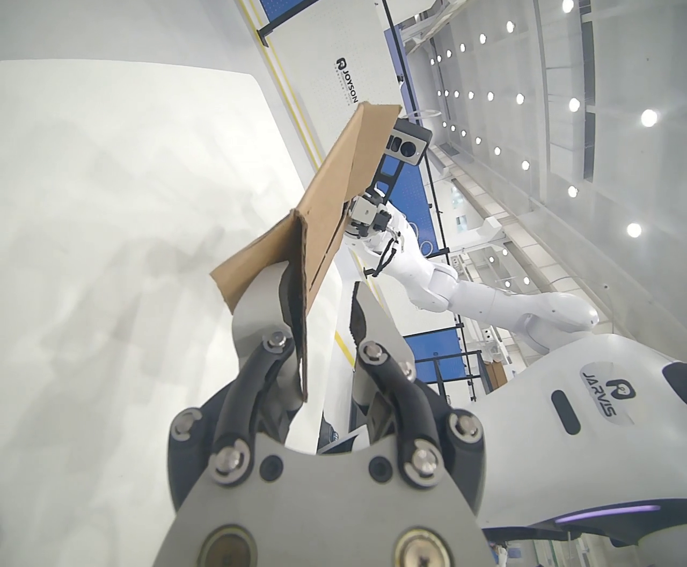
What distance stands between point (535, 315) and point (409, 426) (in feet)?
2.160

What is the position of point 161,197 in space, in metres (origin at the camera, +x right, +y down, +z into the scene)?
(-0.179, -0.097, 0.269)

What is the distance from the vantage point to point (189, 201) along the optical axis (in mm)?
305

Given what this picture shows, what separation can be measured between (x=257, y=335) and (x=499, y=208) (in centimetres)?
669.2

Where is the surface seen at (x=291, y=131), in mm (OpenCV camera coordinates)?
(-368, -1534, 2483)

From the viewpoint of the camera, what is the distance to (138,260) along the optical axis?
230 mm

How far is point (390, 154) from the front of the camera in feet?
1.008

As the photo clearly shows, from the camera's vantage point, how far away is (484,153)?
557.2cm

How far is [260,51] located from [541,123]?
177.67 inches

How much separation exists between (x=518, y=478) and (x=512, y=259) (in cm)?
607.2

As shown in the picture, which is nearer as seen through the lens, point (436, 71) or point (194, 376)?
point (194, 376)

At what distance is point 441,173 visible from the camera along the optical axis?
5813mm

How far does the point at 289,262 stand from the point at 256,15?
3.474 metres

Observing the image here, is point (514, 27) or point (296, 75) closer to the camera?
point (296, 75)

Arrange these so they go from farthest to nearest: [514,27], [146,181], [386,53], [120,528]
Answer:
[514,27] → [386,53] → [146,181] → [120,528]

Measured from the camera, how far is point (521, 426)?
1.341 feet

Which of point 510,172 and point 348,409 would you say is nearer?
point 348,409

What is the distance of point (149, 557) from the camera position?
0.170 meters

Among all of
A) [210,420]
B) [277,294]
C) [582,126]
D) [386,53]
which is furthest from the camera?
[582,126]

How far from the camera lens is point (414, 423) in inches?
2.58

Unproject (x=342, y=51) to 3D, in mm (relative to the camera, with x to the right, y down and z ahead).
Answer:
(129, -2255, 2334)

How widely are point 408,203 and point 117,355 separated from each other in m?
3.181

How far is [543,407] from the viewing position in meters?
0.393
